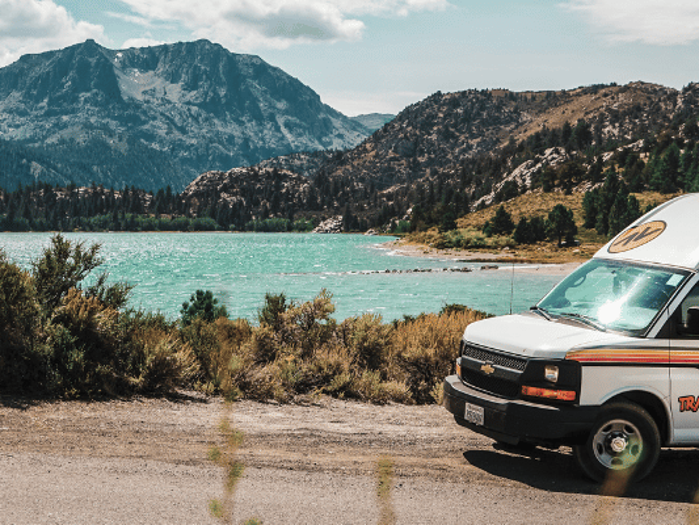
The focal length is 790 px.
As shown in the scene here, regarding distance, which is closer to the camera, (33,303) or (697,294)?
(697,294)

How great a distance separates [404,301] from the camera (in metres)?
50.8

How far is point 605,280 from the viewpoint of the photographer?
8215 mm

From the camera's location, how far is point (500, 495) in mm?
7082

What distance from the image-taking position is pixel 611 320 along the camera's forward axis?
756cm

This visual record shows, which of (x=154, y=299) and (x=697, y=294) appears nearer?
(x=697, y=294)

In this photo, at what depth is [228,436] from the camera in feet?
29.4

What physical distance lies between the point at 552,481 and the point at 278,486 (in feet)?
8.83

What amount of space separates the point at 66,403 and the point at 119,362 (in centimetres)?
125

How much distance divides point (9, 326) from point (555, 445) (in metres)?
7.53

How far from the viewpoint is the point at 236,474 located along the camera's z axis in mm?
7413

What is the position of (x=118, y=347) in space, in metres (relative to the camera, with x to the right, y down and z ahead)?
(-3.30, 1.22, 11.57)

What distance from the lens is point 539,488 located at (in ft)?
24.1

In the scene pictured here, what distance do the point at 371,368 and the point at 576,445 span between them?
6.72 meters

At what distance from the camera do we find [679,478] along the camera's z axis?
7.86 m

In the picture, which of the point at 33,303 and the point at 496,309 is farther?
the point at 496,309

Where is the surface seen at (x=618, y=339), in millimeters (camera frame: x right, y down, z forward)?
(2512, 717, 7188)

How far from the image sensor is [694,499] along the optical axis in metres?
7.12

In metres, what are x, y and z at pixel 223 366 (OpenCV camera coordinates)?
(-1.88, 1.57, 12.00)

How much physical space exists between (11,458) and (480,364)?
4570 mm

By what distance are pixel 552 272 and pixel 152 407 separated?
63.8m

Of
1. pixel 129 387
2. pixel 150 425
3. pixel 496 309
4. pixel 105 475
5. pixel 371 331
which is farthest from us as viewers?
pixel 496 309

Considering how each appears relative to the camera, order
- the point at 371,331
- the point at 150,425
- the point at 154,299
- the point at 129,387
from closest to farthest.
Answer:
1. the point at 150,425
2. the point at 129,387
3. the point at 371,331
4. the point at 154,299
